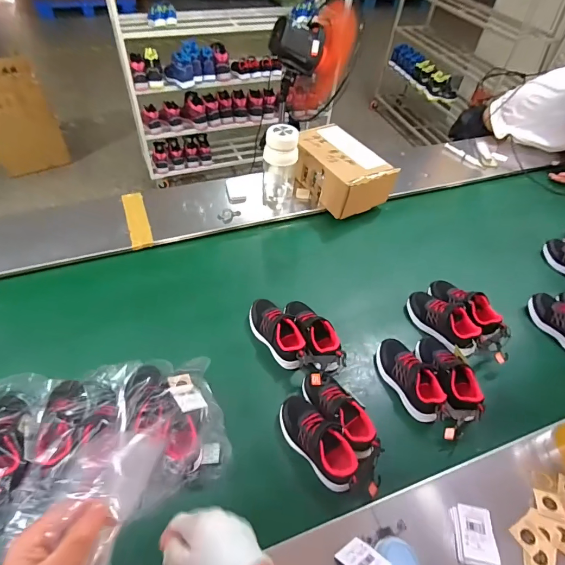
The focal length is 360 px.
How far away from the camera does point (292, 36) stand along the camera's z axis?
1389 millimetres

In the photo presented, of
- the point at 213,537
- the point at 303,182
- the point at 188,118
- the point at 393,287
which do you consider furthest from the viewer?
the point at 188,118

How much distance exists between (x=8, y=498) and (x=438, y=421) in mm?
765

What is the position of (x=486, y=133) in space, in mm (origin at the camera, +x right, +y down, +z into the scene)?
(759, -550, 1426)

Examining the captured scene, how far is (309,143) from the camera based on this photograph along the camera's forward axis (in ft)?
3.62

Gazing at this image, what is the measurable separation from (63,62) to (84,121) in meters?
0.35

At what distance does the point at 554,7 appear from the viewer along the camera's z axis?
194.5 cm

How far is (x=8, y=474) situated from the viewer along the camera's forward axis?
0.53 meters

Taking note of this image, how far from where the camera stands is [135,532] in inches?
22.57

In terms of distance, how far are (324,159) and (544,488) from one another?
897 millimetres

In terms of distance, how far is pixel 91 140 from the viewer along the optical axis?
2.49 meters

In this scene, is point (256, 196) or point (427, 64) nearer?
point (256, 196)

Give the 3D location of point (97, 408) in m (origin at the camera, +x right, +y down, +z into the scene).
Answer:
(-0.341, 0.234, 0.627)

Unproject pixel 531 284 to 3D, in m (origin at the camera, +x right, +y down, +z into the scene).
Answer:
(0.670, 0.011, 1.002)

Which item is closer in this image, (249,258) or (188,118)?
(249,258)

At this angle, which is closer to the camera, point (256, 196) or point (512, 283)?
point (512, 283)

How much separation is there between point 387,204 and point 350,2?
1.10 metres

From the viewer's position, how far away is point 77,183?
2114 millimetres

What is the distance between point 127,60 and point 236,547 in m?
1.83

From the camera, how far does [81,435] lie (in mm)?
582

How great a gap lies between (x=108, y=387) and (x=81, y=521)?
0.43 metres

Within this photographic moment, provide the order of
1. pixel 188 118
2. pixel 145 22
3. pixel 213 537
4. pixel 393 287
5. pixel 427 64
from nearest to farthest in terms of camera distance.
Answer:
pixel 213 537 → pixel 393 287 → pixel 145 22 → pixel 188 118 → pixel 427 64

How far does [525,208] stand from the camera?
1264 millimetres
